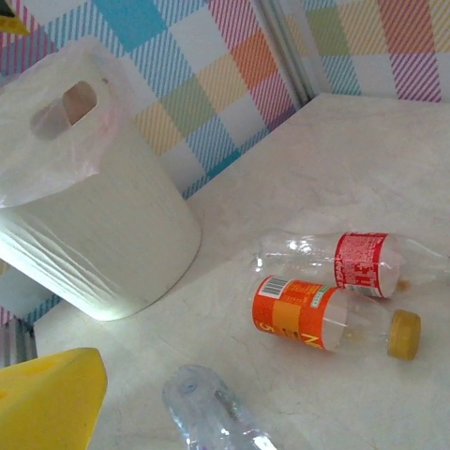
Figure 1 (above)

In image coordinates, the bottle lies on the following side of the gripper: right.
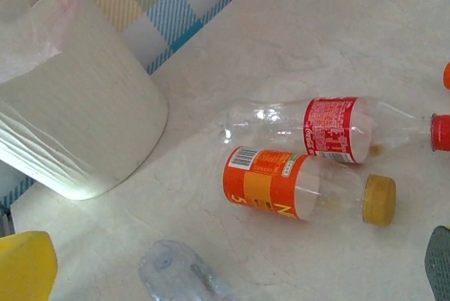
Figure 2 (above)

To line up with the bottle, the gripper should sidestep right.
